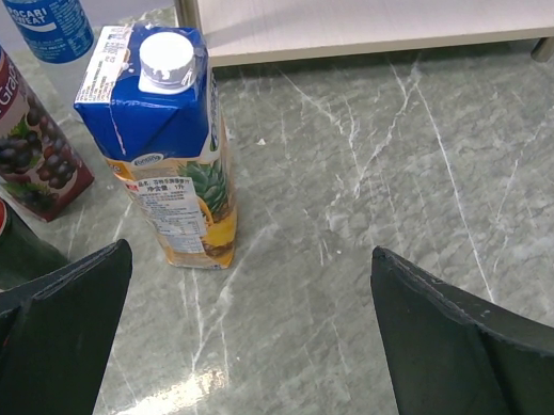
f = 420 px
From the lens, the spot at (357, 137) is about 20 inches away.
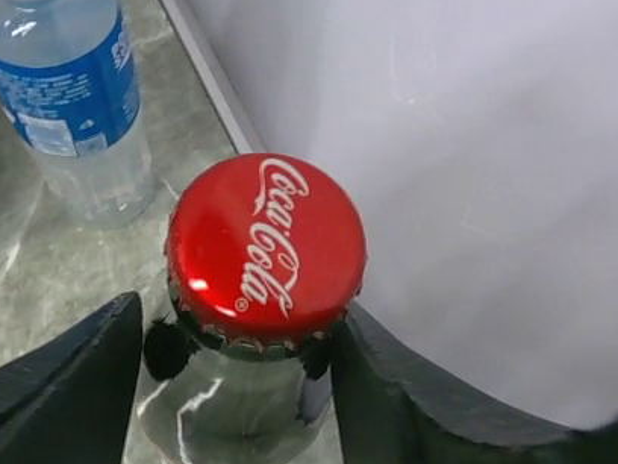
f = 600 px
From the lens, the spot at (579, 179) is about 8 inches away.
